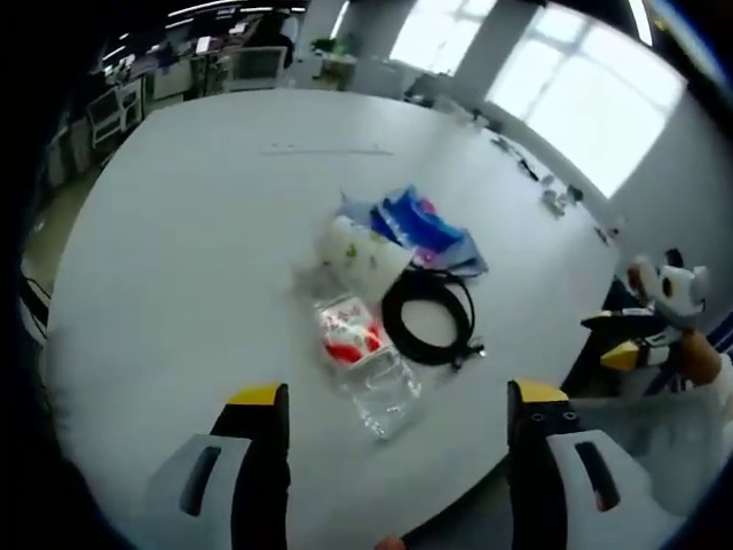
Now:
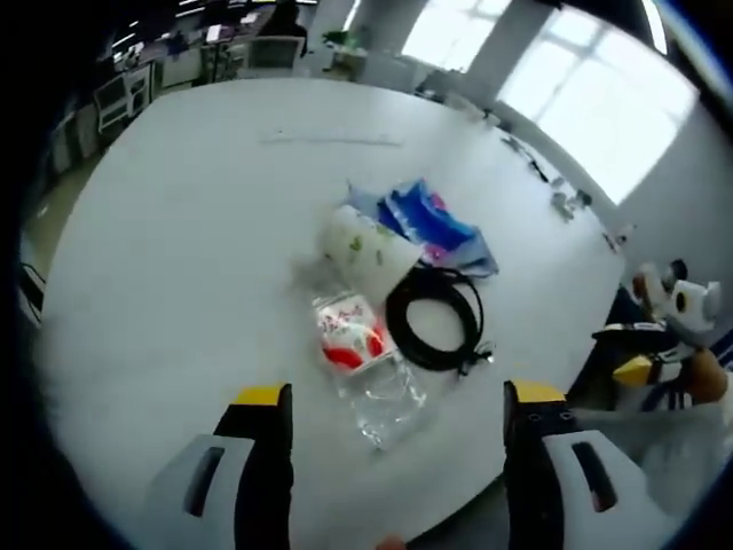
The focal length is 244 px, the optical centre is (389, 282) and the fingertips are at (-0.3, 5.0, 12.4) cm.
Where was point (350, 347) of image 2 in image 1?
[350, 343]
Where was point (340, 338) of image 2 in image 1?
[341, 336]
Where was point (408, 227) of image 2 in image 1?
[400, 233]
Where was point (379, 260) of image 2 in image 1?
[373, 265]
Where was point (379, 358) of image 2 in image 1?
[376, 352]
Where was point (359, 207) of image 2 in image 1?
[352, 217]
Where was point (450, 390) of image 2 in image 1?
[443, 383]
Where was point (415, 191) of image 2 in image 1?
[405, 198]
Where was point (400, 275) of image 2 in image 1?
[393, 278]
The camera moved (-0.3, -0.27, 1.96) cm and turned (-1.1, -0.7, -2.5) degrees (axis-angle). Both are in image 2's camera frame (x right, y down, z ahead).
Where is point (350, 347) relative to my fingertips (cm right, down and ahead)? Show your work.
Match in image 1: (350, 343)
Lens distortion: small
Corrected for the turn = (350, 343) rotated by (1.1, 0.7, 2.5) degrees = (351, 336)
Parallax in y = 336 - 347 = -11 px
Pixels from centre = 336 - 282 = 54 px
Depth = (focal length · move down - pixels from centre · move ahead) / parallax = (244 · (-0.27) - 54 · 1.96) / (-11) = (-65.88 - 105.84) / (-11) = -171.72 / (-11) = 15.6 cm
Right of the camera ≈ -2.6 cm
Down from the camera ≈ 4.3 cm
From the fingertips = (right, down, depth) - fingertips = (-2.6, 4.3, 15.6) - (-0.3, 5.0, 12.4) = (-2.3, -0.7, 3.2) cm
Between the fingers? no
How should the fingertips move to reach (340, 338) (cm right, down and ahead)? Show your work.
Match in image 1: (341, 336)
Lens distortion: small
Corrected for the turn = (341, 336) rotated by (1.1, 0.7, 2.5) degrees = (342, 329)
Parallax in y = 329 - 338 = -9 px, too small to triangulate
Depth ≈ 15.8 cm
Right of the camera = (x - centre x) · depth / focal length = (340 - 389) · 15.8 / 244 = -3.2 cm
Down from the camera = (y - centre y) · depth / focal length = (338 - 282) · 15.8 / 244 = 3.6 cm
From the fingertips = (right, down, depth) - fingertips = (-3.2, 3.6, 15.8) - (-0.3, 5.0, 12.4) = (-2.9, -1.4, 3.4) cm
Between the fingers? no
